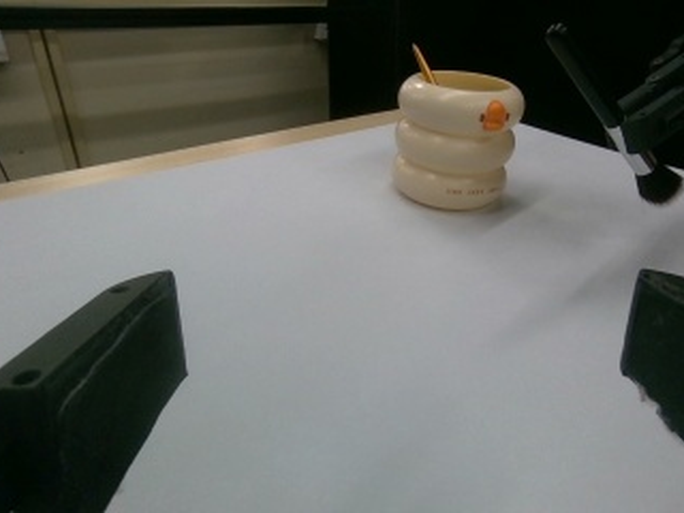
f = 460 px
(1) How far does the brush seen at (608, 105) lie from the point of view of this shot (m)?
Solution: About 0.259 m
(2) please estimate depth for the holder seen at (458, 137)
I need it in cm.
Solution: About 35.9 cm
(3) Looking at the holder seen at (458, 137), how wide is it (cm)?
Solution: About 9.5 cm
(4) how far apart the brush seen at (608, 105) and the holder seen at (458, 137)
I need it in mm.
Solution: About 118 mm
